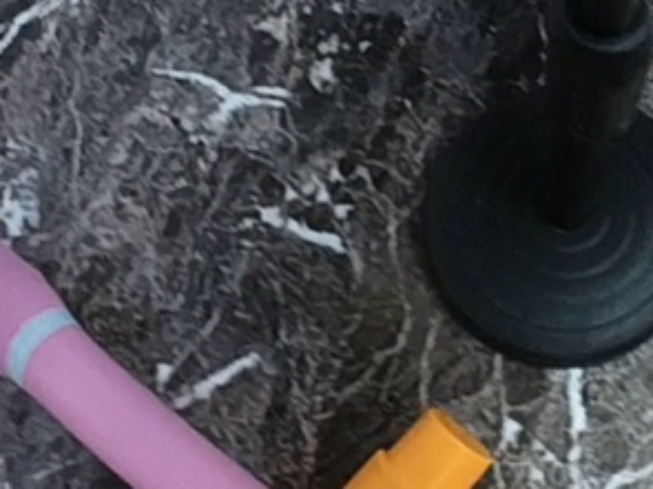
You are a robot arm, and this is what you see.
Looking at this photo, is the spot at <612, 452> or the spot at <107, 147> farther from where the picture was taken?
Looks like the spot at <107, 147>.
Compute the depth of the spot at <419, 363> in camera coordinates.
It's 11.2 in away.
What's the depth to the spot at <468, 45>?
The depth is 12.3 in.
